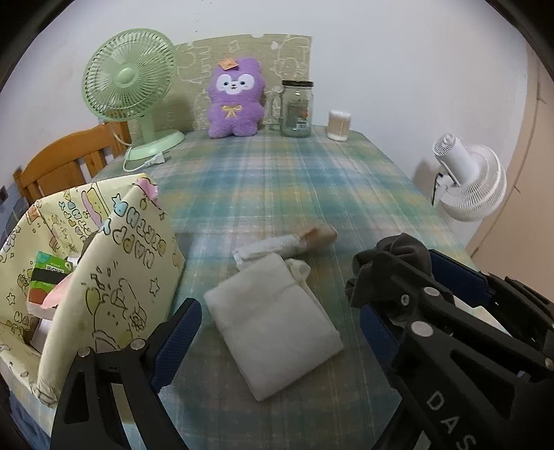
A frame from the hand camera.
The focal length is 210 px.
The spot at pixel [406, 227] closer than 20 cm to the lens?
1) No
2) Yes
1
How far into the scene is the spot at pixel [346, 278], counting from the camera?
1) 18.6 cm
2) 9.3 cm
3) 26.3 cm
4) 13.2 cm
1
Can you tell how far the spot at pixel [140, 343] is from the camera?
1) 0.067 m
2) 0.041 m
1
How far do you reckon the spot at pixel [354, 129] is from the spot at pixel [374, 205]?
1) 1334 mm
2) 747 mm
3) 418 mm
3
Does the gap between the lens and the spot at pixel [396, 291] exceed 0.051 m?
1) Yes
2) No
1
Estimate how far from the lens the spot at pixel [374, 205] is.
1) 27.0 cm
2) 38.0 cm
1
